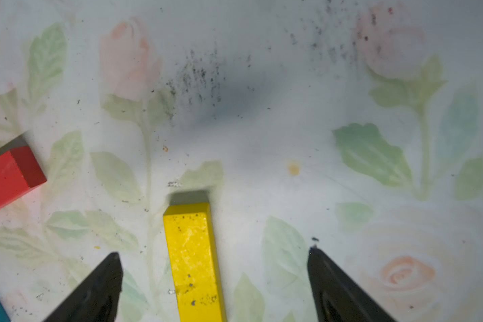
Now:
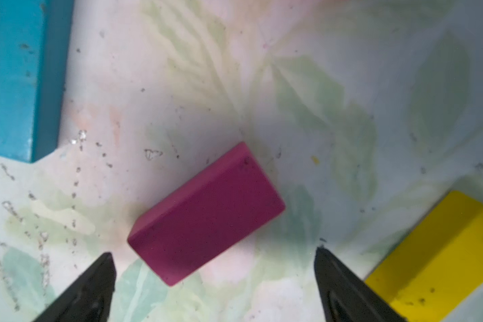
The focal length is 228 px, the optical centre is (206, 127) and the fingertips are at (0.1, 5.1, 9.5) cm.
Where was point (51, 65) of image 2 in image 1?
out of view
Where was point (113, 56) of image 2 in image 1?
[0, 270]
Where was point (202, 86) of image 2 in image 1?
[33, 255]
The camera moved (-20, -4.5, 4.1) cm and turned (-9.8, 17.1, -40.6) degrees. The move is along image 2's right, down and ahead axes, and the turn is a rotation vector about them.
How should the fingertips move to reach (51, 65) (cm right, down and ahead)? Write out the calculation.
In image 1: out of view, so can't triangulate
Depth by eye ≈ 7.9 cm
Right of the camera ≈ -5.4 cm
Down from the camera ≈ -2.0 cm
Offset = (right, down, depth) - fingertips = (-5.4, -2.0, 7.9) - (0.1, 5.1, 9.5) = (-5.5, -7.1, -1.6) cm
Between the fingers? no
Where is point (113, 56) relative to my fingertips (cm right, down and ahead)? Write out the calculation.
In image 1: (0, 270)
Lens distortion: small
Corrected for the turn = (0, 270) rotated by (9.8, -17.1, 40.6) degrees = (-220, 14)
Parallax in x = -220 - 113 = -333 px
Pixels from centre = -220 - 206 = -426 px
Depth = (focal length * move right - pixels from centre * move ahead) / parallax = (228 * (-20) - (-426) * 4.1) / (-333) = (-4560 - (-1746.6)) / (-333) = -2813.4 / (-333) = 8.4 cm
Right of the camera ≈ -3.4 cm
Down from the camera ≈ -2.4 cm
Offset = (right, down, depth) - fingertips = (-3.4, -2.4, 8.4) - (0.1, 5.1, 9.5) = (-3.5, -7.5, -1.1) cm
Between the fingers? no
